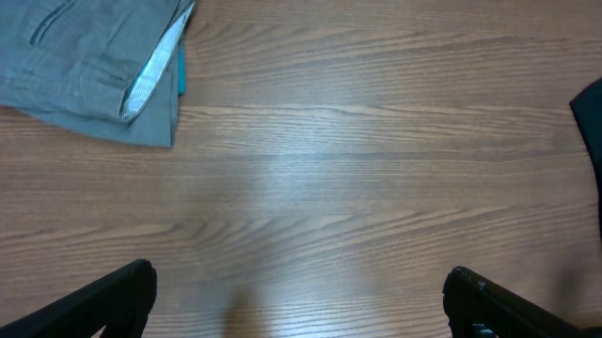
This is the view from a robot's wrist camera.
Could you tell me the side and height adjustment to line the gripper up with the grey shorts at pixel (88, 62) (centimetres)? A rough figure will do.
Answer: Left by 23 centimeters / up by 3 centimeters
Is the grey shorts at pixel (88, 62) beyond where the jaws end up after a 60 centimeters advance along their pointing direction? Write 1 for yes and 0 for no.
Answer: 0
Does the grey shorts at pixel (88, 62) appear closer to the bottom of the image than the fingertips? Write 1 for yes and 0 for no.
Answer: 0
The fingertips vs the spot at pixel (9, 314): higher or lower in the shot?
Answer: Higher
